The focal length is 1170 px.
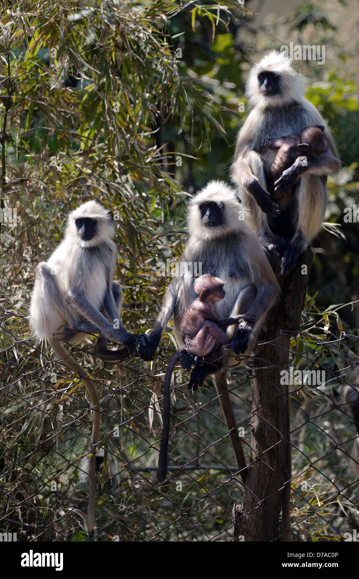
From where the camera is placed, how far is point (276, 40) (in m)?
20.2

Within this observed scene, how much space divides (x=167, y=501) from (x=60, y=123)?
10.5ft

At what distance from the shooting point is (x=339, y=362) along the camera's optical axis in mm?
7773

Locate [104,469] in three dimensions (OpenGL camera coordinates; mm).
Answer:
(-501, -1208, -7805)

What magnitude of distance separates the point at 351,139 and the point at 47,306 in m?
11.7

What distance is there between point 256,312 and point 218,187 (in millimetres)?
1086

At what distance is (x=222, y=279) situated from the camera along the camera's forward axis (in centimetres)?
646

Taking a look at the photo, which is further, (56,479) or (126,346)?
(56,479)

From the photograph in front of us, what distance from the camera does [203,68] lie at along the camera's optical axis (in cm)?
1705

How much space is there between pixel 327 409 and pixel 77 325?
10.2 ft

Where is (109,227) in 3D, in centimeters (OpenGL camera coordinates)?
(-42, 37, -698)

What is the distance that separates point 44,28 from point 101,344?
311cm

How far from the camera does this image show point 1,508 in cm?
778

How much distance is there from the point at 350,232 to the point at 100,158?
799 centimetres

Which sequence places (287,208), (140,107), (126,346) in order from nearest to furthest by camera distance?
(126,346)
(287,208)
(140,107)

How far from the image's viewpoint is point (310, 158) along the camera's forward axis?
711 centimetres

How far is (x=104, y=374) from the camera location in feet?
28.5

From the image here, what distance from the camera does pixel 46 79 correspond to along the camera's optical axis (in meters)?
8.96

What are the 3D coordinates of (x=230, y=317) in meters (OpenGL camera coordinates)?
(0.25, -0.14, -5.69)

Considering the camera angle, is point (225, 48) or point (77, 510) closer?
point (77, 510)

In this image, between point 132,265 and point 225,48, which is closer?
point 132,265

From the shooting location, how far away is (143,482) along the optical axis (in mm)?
8766

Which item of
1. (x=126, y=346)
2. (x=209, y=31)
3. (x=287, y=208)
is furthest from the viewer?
(x=209, y=31)
